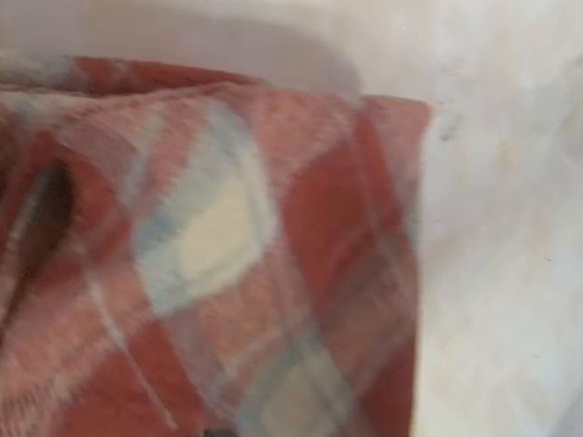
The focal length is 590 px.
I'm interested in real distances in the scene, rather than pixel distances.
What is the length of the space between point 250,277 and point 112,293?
0.050m

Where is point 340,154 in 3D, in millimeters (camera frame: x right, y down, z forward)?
(15, -21, 202)

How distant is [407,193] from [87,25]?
0.130m

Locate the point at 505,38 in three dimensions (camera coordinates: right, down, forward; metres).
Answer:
(0.127, -0.104, 0.373)

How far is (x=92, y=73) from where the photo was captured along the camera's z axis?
0.535ft

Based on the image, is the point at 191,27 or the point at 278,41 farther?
the point at 278,41

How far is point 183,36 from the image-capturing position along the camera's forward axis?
19.2 cm

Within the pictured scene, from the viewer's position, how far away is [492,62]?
14.23 inches

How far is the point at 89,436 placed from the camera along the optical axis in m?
0.160

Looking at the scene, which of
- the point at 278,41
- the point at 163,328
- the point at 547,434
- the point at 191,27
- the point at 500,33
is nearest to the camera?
the point at 163,328

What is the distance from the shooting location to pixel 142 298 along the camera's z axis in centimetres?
16.1

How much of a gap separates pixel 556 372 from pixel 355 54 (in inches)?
12.18

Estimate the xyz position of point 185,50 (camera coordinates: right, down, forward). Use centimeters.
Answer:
(-3.6, -5.4, 19.4)

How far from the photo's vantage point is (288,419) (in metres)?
0.216

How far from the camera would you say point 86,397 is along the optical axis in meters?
0.158

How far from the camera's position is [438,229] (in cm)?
33.2

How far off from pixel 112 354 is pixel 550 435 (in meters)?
0.401

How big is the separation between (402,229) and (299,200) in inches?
2.18

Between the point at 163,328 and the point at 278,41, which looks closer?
the point at 163,328

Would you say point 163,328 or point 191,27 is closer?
point 163,328

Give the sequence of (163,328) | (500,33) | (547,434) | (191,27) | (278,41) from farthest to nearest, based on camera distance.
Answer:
(547,434) → (500,33) → (278,41) → (191,27) → (163,328)

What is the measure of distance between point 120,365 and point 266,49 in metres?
0.121

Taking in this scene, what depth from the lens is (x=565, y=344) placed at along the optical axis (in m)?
0.484
